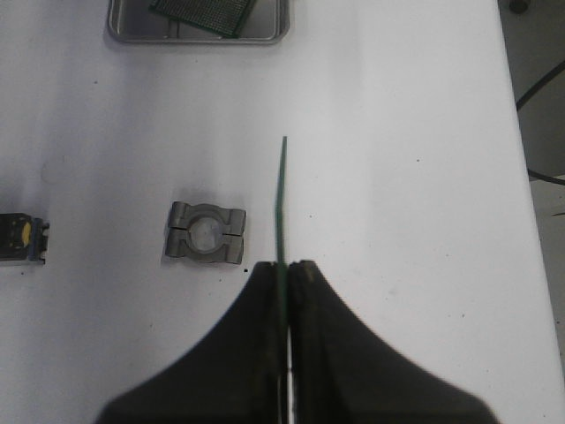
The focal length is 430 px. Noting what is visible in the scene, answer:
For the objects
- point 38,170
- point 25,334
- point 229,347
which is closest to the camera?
point 229,347

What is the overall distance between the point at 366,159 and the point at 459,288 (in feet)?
0.367

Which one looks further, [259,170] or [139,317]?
[259,170]

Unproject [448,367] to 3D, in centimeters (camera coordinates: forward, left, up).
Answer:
(28.8, -10.9, -11.6)

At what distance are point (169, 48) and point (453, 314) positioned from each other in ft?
0.961

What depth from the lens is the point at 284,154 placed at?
0.328 m

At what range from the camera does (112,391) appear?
28.0 centimetres

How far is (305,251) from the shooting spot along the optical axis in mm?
308

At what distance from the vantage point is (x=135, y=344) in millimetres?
288

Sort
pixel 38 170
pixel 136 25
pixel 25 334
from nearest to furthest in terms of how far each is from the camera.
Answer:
pixel 25 334 → pixel 38 170 → pixel 136 25

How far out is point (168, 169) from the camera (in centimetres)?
32.3

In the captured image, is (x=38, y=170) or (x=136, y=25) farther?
(x=136, y=25)

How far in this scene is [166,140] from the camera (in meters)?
0.330

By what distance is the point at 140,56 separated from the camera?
0.349 meters

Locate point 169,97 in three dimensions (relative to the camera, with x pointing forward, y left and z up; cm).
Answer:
(34.0, 8.9, 7.4)

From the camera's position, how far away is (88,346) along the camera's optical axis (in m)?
0.287

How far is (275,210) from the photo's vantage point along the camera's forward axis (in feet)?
1.033

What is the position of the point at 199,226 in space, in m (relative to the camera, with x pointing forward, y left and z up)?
(0.308, 0.060, -0.024)

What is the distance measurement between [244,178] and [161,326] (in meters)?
0.117

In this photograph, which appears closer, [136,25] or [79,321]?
[79,321]

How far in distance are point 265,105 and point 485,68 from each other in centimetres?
18.0

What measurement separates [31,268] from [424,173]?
28.8cm

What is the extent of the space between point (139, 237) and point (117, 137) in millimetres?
80
